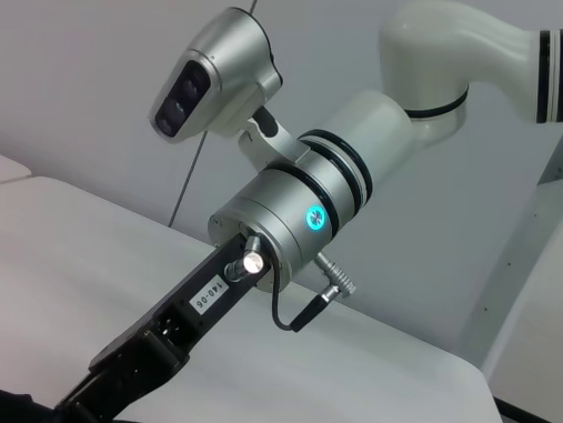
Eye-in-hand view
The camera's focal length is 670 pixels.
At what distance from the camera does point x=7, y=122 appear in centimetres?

~84.1 cm.

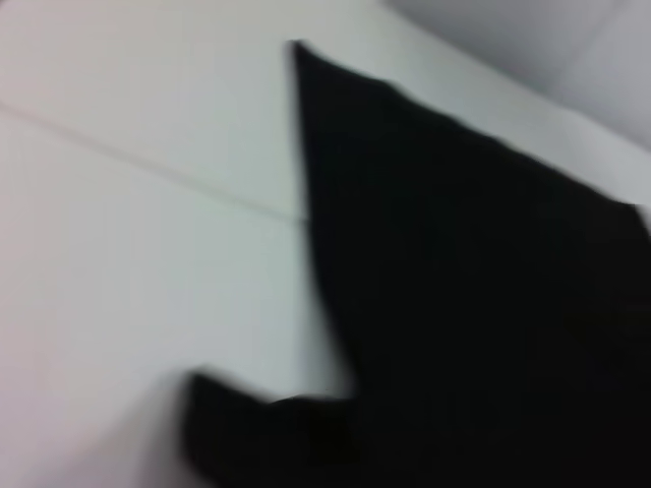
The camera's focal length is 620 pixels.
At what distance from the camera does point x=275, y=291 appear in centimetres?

~35.3 cm.

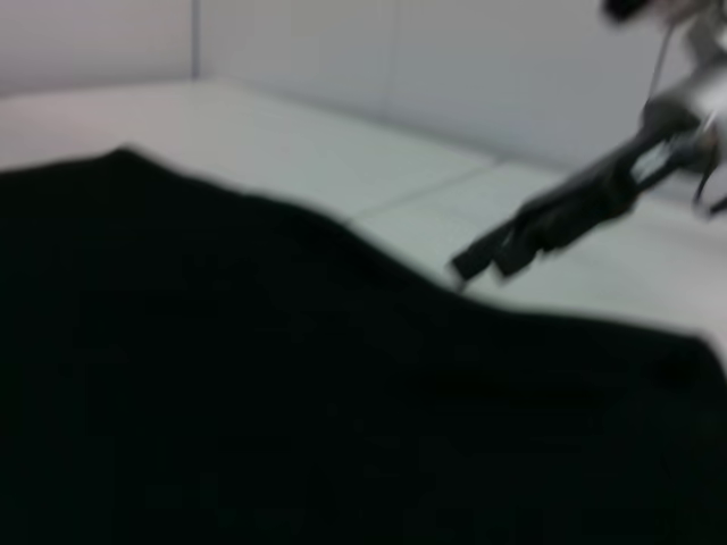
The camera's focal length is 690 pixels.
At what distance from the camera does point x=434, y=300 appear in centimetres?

~50.3 cm.

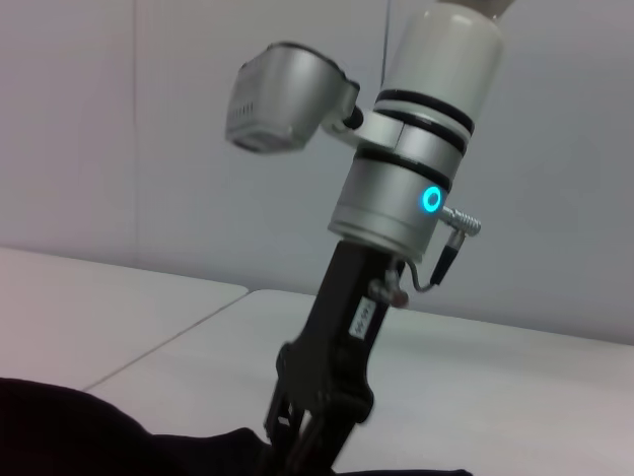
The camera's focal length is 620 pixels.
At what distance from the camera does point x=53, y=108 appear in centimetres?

~96.9 cm.

